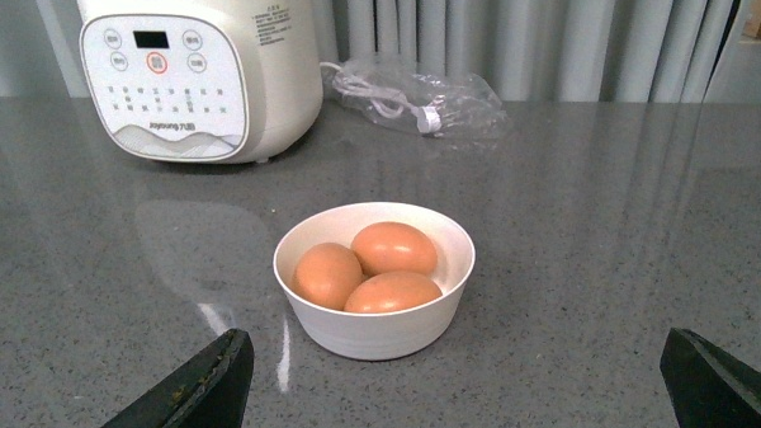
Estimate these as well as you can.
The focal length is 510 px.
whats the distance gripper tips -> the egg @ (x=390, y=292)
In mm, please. 174
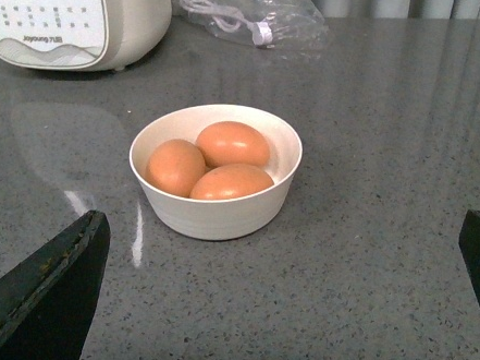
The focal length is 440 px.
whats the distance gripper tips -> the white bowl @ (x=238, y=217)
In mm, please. 173
